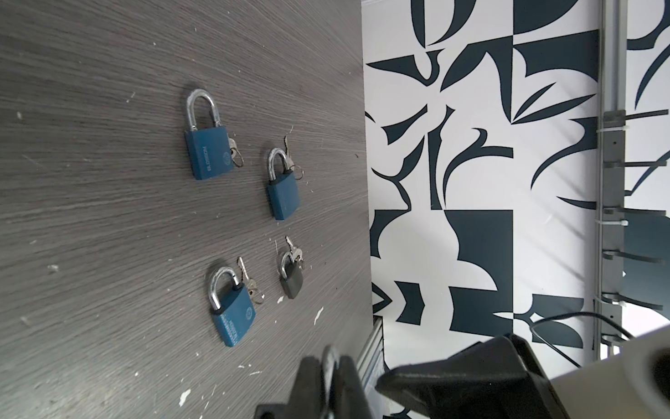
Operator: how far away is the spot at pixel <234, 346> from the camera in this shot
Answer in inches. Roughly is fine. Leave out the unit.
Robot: 11
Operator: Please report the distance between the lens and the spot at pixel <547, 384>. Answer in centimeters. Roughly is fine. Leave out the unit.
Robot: 17
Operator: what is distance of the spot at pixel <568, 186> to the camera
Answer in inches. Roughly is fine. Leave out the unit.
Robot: 24
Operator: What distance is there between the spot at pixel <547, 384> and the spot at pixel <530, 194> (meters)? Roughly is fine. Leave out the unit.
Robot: 0.56
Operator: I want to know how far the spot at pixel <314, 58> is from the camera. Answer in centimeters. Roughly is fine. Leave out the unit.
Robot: 44
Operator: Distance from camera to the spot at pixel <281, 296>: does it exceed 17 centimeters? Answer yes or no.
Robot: Yes
